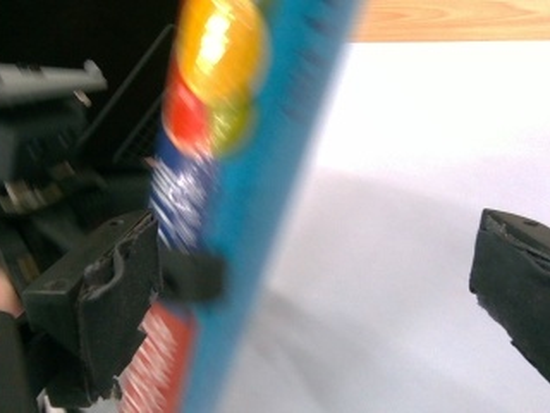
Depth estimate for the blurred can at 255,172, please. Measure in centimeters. 13.9 cm
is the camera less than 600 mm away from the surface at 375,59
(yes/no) yes
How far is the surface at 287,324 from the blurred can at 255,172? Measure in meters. 0.196 m
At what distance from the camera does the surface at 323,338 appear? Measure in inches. 11.0 in
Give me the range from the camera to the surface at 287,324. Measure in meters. 0.302 m
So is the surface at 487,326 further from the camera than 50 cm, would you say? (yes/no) no
